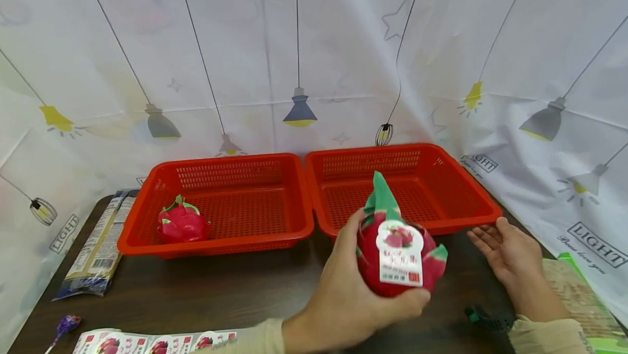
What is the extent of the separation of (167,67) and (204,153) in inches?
8.86

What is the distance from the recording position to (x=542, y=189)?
1.890 feet

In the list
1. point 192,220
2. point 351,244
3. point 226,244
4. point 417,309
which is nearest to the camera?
point 417,309

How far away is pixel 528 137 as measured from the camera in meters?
0.584

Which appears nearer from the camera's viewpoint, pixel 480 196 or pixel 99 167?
pixel 480 196

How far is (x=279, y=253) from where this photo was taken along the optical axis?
1.786 ft

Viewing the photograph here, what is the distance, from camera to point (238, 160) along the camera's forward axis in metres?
0.642

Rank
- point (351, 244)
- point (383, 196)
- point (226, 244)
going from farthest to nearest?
point (226, 244) → point (383, 196) → point (351, 244)

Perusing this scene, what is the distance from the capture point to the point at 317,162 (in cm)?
61.7

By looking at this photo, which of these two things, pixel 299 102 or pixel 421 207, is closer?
pixel 299 102

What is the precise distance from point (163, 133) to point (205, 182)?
16.8cm

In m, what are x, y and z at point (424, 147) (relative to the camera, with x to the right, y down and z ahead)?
(0.268, -0.081, 0.653)

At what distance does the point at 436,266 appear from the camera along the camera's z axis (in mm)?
258

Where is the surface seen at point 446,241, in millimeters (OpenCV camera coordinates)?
(290, 157, 587)

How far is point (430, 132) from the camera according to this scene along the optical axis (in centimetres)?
65.9

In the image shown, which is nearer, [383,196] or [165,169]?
[383,196]

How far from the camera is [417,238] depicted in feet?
0.869

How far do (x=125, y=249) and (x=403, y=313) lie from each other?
1.472ft

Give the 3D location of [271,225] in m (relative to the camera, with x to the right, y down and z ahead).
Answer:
(-0.097, 0.123, 0.589)

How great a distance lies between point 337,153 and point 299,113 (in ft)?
0.464

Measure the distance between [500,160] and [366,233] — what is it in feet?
1.847

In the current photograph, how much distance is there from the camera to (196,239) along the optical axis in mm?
490

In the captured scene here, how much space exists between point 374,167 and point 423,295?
18.54 inches
